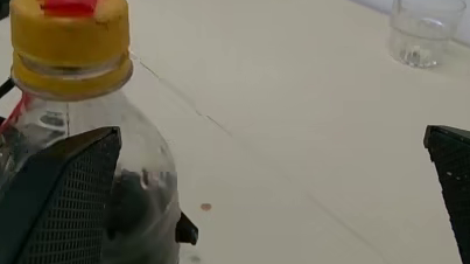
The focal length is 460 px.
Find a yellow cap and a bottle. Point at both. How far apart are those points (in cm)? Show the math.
Yellow cap: pixel (58, 49), depth ≈ 10.6 cm
Bottle: pixel (68, 21), depth ≈ 10.4 cm
Difference across the image ≈ 0.7 cm
Depth difference = 10.6 - 10.4 = 0.2 cm
Distance = √(difference across the image² + depth difference²) = √(0.7² + 0.2²) = 0.7 cm
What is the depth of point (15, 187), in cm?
7.1
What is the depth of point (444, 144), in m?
0.095
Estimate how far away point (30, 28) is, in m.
0.104
